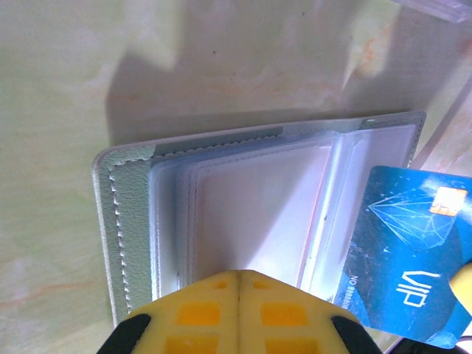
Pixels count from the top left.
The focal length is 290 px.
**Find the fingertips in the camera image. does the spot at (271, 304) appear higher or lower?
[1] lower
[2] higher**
1

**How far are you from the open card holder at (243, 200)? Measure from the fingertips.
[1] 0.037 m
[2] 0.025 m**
2

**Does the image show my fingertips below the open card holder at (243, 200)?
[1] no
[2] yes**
2

